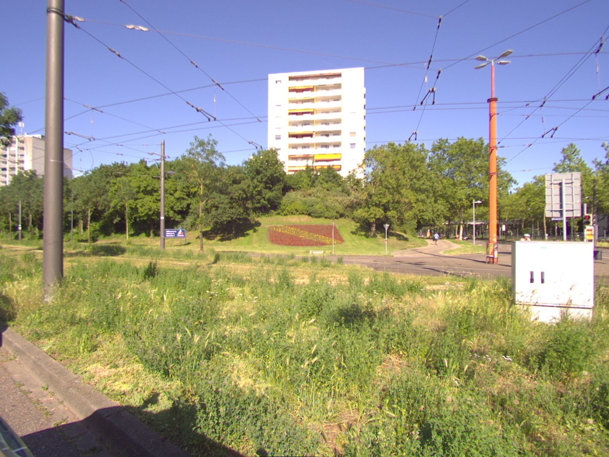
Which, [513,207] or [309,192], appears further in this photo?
[513,207]

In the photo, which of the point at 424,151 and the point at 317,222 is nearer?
the point at 317,222

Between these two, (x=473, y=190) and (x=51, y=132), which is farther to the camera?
(x=473, y=190)

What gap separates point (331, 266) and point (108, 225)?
65197mm

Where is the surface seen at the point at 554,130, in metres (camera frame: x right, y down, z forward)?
(9.30, -3.55, 14.53)

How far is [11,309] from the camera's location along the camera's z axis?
6.27 metres

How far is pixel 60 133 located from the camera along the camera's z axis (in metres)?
6.96

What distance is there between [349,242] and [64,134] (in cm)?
4006

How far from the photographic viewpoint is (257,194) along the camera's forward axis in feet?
169

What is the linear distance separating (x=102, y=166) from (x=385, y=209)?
46.0m

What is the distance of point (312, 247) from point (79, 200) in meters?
24.3

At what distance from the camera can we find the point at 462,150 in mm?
76100

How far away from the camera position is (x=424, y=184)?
70.3 metres

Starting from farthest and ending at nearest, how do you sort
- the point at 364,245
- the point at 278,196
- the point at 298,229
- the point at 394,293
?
1. the point at 278,196
2. the point at 298,229
3. the point at 364,245
4. the point at 394,293

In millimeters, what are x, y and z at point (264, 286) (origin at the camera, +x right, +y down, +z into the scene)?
(-1047, 1496, 9960)

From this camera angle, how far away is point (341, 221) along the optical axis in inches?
2107

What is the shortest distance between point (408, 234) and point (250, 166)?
26.7 meters

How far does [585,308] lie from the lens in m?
6.49

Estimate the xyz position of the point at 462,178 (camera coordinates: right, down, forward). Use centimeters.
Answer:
(2900, -888, 7090)

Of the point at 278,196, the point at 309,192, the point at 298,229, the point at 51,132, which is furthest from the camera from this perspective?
the point at 309,192

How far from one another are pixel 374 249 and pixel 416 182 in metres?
34.3

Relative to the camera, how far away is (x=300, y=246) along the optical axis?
42.4 metres

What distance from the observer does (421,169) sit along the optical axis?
74.1 meters
